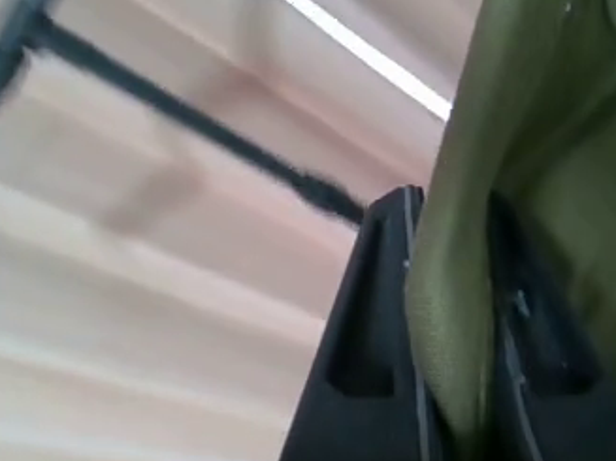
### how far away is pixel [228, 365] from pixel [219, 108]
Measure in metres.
0.461m

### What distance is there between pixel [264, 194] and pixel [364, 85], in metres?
0.207m

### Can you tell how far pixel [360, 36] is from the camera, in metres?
0.769m

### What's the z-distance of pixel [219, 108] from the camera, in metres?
0.797m

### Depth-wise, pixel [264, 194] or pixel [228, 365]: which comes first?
Pixel [264, 194]

